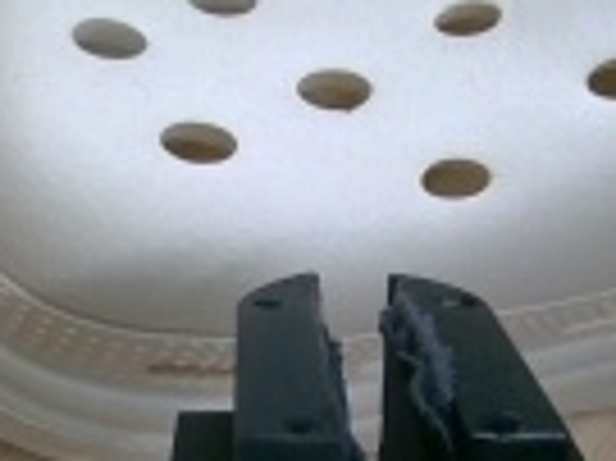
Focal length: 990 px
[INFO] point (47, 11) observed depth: 5 inches
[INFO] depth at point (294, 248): 5 inches
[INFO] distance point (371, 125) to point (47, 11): 2 inches
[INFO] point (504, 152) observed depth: 5 inches
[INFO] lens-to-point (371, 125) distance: 5 inches
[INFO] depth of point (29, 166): 5 inches
